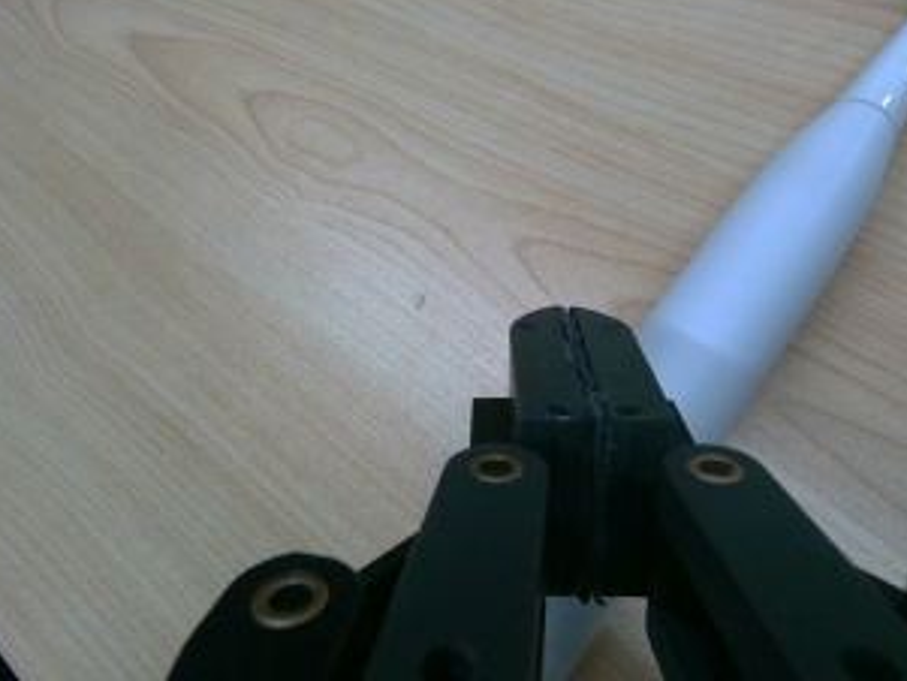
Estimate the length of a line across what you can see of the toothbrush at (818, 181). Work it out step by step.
True size ~ 2.2 cm
Endpoints: (777, 155), (866, 213)
Size in pixels = sqrt((866 - 777)**2 + (213 - 155)**2) = 106 px
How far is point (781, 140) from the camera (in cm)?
16.0
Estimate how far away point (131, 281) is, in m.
0.167
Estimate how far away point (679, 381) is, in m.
0.106
